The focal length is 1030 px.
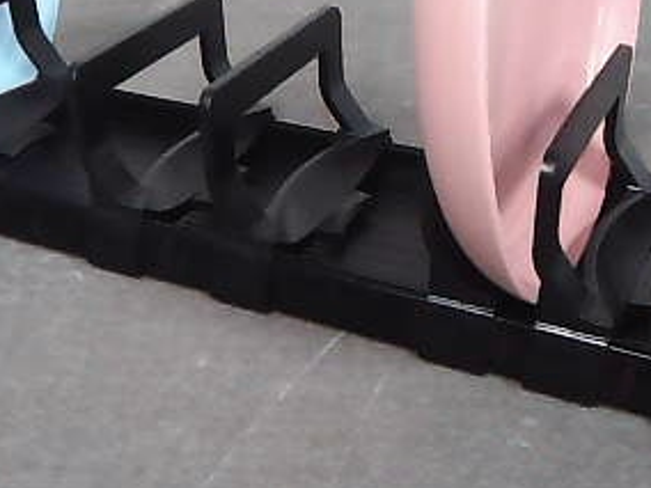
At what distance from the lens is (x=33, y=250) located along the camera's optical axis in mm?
407

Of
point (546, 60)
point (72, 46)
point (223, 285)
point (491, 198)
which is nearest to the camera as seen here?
point (491, 198)

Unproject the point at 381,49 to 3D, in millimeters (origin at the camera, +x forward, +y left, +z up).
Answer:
(599, -31, 110)

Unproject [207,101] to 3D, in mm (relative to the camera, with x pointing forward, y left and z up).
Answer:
(351, 40, 48)

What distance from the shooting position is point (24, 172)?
449 mm

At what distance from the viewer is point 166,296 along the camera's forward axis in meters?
0.38

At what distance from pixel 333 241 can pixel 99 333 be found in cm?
9.9

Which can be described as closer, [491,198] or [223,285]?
[491,198]

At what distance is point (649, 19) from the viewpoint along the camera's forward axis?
637 millimetres

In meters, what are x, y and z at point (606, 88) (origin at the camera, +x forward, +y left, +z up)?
(0.357, -0.093, 0.052)

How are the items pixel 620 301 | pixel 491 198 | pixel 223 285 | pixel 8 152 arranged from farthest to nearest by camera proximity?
pixel 8 152
pixel 223 285
pixel 620 301
pixel 491 198

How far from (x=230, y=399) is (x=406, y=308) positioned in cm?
6.6

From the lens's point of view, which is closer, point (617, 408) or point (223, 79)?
point (617, 408)

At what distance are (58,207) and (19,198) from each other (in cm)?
2.0

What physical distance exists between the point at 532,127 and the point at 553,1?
0.05 metres

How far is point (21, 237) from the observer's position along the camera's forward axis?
41.2 cm

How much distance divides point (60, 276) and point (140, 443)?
10.4cm

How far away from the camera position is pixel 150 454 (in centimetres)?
30.6

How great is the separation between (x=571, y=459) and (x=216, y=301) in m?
0.14

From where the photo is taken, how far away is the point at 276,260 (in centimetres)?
36.4

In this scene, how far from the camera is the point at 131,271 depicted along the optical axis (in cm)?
38.9

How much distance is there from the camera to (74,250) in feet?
1.32

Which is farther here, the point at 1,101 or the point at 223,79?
the point at 1,101
